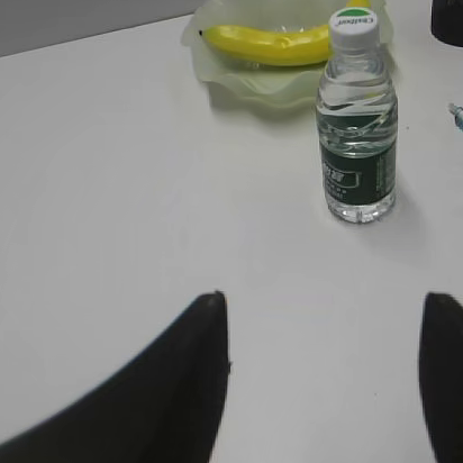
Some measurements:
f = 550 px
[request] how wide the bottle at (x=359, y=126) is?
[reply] Around 5.4 cm.
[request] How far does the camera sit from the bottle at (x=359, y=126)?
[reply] Around 35.8 cm.
